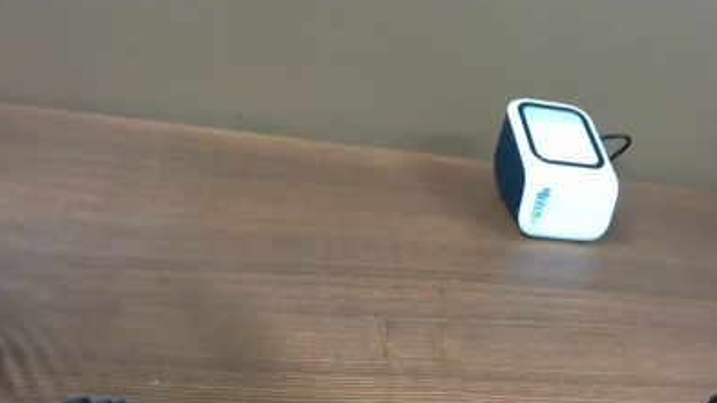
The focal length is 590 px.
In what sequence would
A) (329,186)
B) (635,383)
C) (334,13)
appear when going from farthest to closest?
(334,13) → (329,186) → (635,383)

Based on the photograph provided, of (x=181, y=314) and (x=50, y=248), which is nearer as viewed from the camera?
(x=181, y=314)

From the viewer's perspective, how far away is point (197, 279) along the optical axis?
40.2cm

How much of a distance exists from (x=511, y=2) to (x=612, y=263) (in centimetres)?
28.0

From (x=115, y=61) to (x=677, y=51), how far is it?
1.924ft

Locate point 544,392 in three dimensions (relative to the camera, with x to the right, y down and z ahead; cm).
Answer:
(11.4, 11.7, 35.0)

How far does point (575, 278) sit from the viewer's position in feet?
1.540

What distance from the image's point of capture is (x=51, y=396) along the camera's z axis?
0.999ft

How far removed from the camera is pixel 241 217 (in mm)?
477

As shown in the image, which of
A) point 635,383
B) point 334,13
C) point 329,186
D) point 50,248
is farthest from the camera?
point 334,13

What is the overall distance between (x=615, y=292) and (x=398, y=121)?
297 mm

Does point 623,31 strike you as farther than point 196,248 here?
Yes

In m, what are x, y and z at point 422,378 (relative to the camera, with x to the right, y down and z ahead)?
(0.039, 0.106, 0.349)

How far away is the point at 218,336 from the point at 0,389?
109mm

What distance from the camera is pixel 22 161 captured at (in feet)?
1.659

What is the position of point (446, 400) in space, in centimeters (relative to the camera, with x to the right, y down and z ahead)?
(5.1, 11.5, 33.5)

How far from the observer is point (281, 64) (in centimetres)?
61.4

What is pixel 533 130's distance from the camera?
535 mm

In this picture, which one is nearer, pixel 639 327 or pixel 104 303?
pixel 104 303

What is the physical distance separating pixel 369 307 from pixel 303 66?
1.007ft

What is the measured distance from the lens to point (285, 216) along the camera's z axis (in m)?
0.489

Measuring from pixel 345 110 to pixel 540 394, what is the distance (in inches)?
15.06

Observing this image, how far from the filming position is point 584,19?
0.603m
